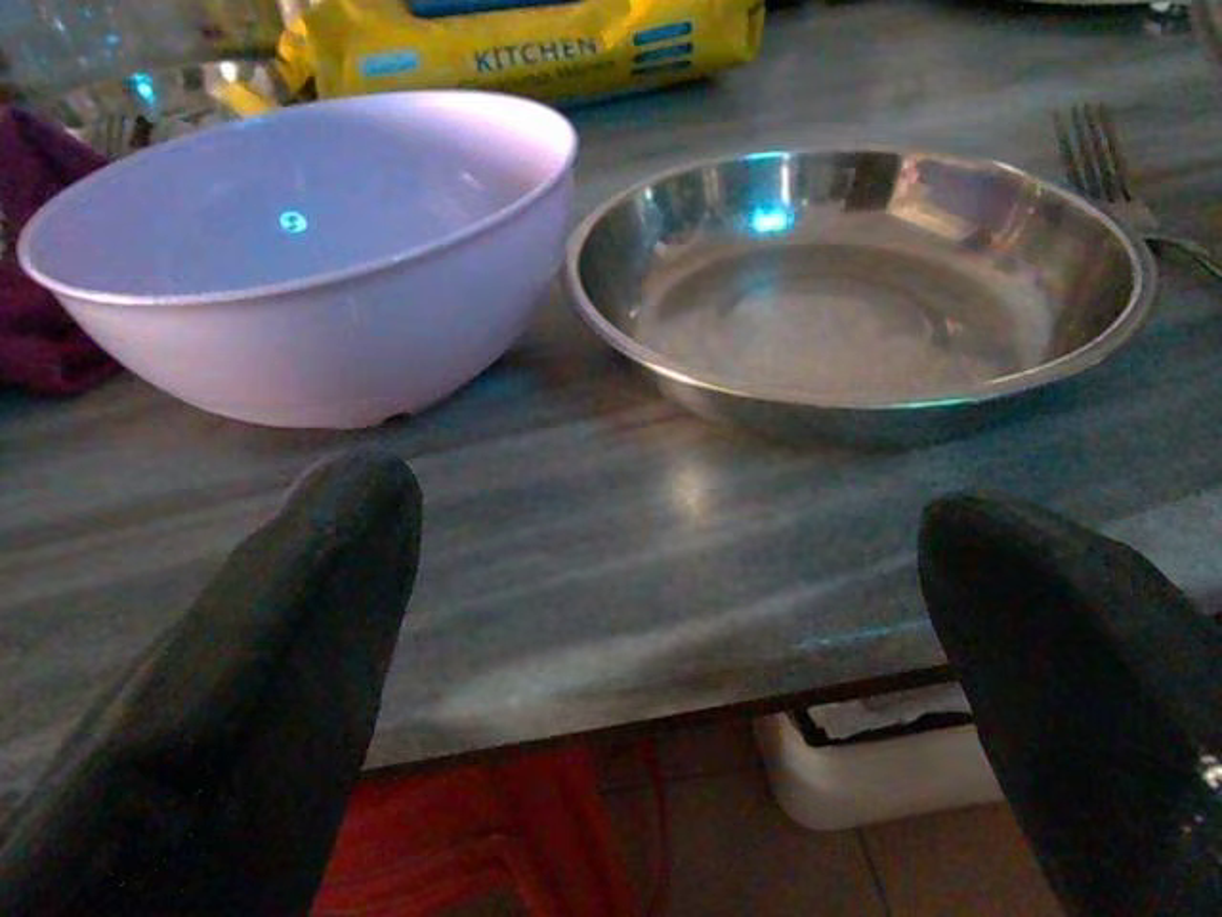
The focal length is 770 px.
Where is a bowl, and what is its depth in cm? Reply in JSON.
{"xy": [298, 306], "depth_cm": 15.5}
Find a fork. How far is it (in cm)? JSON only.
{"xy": [1093, 157], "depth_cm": 30.4}
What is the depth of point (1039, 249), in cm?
23.2
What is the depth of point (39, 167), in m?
0.27
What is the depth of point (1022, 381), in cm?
16.3
